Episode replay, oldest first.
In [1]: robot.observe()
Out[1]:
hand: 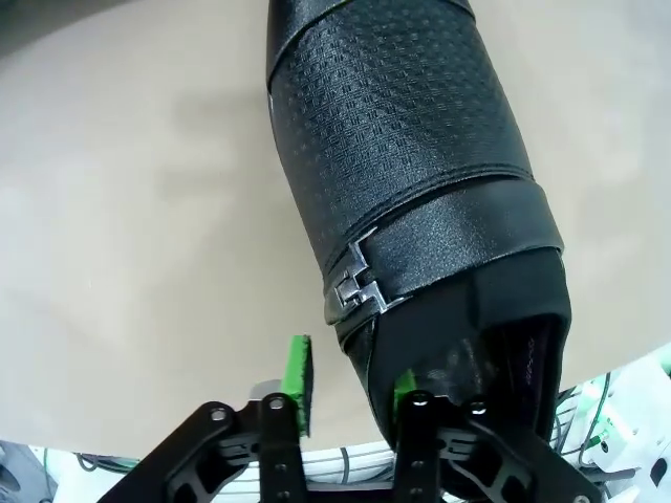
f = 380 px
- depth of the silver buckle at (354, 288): 11 centimeters.
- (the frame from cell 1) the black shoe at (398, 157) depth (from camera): 10 centimeters.
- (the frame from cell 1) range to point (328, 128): 11 centimeters.
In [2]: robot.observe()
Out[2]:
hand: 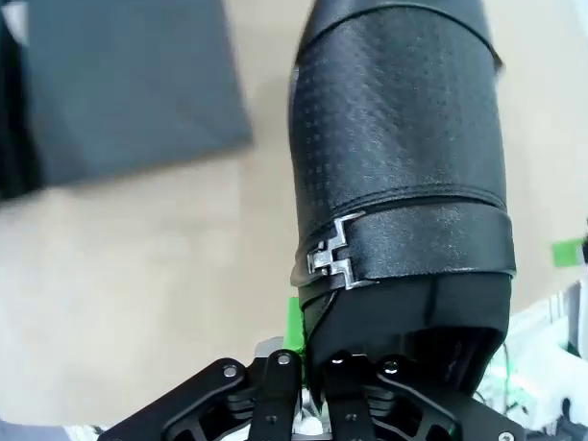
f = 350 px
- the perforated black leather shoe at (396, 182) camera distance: 9 centimeters.
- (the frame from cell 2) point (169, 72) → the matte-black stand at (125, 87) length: 4 centimeters.
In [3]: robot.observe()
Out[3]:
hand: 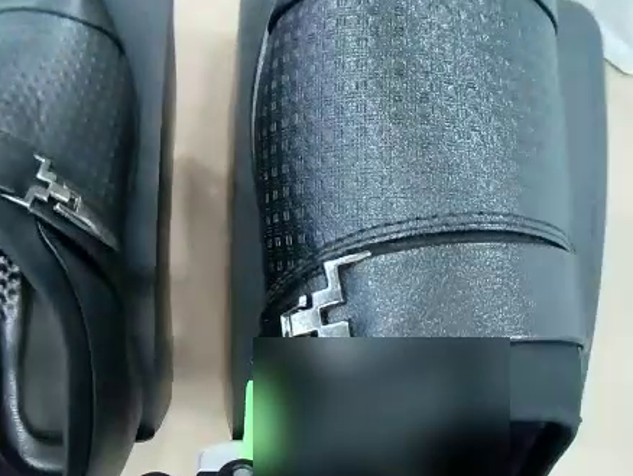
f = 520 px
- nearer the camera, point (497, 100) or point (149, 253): Point (497, 100).
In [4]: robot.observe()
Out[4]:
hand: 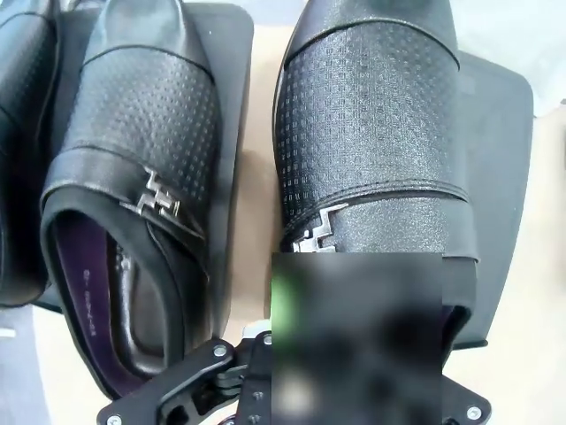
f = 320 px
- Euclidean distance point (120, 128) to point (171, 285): 8 centimeters.
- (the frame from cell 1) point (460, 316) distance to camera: 9 centimeters.
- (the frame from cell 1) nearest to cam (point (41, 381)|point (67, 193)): Point (67, 193).
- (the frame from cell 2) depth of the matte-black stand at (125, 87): 27 centimeters.
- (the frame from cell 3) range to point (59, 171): 17 centimeters.
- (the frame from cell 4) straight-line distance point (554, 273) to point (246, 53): 47 centimeters.
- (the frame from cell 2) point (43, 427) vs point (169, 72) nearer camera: Point (169, 72).
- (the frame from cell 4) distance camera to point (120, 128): 14 centimeters.
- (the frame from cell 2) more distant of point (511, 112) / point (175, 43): Point (511, 112).
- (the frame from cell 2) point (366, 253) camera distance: 9 centimeters.
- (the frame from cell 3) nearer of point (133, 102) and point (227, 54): Point (133, 102).
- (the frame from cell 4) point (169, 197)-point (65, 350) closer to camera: Point (169, 197).
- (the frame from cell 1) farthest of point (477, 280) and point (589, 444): Point (589, 444).
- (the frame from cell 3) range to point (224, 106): 33 centimeters.
